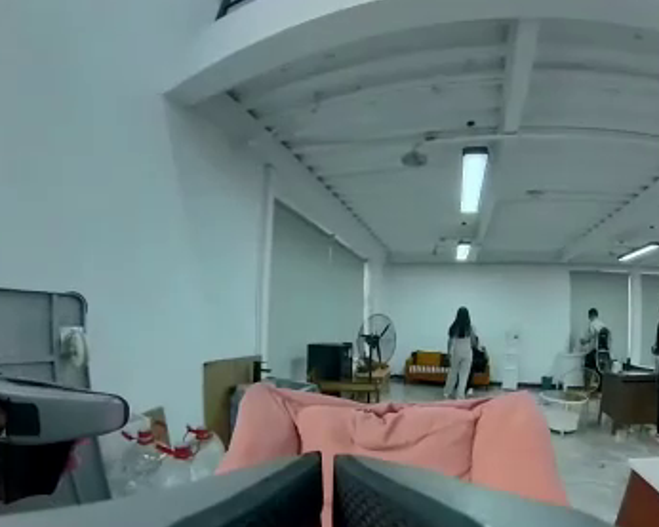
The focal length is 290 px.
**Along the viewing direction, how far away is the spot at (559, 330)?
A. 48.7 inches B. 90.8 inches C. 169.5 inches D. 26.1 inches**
C

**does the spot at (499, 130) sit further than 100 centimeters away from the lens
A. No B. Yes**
B

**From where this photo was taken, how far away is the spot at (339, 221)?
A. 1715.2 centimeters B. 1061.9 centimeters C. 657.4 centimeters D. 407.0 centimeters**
D

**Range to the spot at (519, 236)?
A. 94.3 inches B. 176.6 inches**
B

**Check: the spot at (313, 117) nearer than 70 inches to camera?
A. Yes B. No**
B

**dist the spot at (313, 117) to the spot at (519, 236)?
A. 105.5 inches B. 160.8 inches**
B

